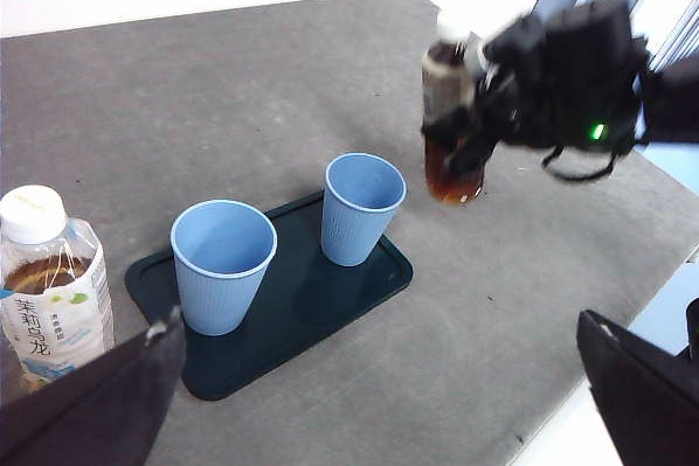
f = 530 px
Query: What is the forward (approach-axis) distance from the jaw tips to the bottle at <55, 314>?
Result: 16.8 centimeters.
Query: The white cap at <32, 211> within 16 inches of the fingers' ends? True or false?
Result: True.
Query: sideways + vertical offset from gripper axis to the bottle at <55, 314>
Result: Left by 19.6 centimeters / down by 10.3 centimeters.
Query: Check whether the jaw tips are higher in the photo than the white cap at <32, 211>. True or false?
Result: False.
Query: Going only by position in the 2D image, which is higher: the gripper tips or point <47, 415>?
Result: The gripper tips.
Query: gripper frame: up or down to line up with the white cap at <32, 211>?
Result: Down.
